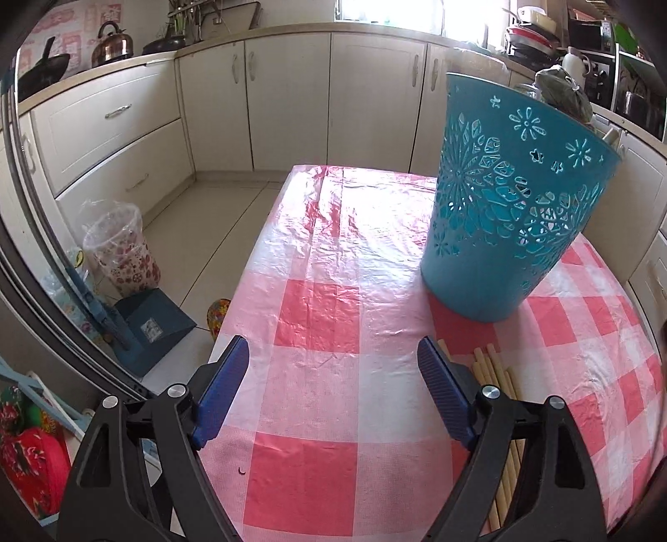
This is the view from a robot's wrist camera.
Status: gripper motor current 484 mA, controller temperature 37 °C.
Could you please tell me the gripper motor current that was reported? 484 mA
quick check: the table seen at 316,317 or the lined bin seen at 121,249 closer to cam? the table
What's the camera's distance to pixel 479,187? 4.7in
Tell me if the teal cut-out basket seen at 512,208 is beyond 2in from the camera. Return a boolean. true
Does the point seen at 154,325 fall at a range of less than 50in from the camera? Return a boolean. true
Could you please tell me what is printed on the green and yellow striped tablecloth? The tablecloth is actually red and white with a checked pattern, not green and yellow stripes.
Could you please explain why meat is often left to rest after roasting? Resting lets the juices settle back through the meat, so less runs out when it is carved.
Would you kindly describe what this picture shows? A gripper reaches over a table with a checked plastic cover, holding a basket and some thin wooden sticks, in a kitchen with pale cabinets.
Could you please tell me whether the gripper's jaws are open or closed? They are open.
